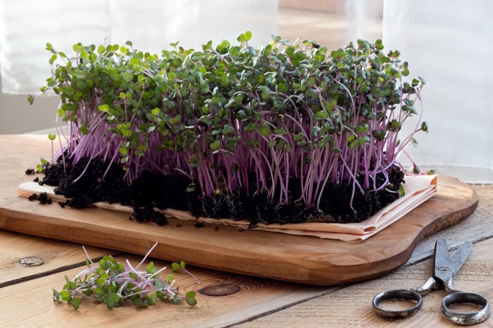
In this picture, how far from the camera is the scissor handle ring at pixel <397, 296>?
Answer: 0.604 meters
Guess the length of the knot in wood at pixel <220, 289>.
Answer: 0.029 meters
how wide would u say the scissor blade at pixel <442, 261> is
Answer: 0.013 meters
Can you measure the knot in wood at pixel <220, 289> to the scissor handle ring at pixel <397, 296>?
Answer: 0.127 meters
